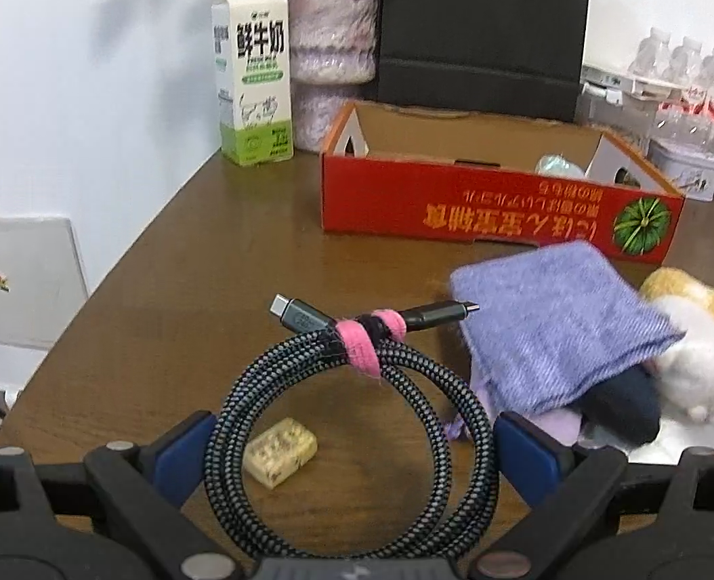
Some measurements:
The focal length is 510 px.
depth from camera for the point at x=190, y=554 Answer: Around 6.1 cm.
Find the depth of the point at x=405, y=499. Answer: Around 21.8 cm.
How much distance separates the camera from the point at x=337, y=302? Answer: Around 35.0 cm.
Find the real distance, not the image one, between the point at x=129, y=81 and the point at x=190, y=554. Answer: Around 80.8 cm.
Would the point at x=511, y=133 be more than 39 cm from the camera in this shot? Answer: Yes.
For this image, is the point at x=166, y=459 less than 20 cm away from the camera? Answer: Yes.
